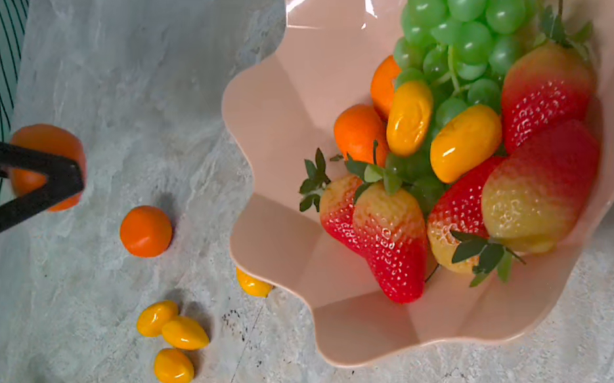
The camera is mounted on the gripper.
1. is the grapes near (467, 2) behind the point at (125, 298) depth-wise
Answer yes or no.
No
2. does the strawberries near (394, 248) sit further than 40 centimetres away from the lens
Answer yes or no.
No
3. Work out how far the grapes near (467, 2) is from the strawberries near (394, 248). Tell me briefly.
About 11.1 centimetres apart.
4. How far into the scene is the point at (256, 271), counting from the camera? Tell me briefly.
Roughly 27.3 centimetres from the viewpoint.
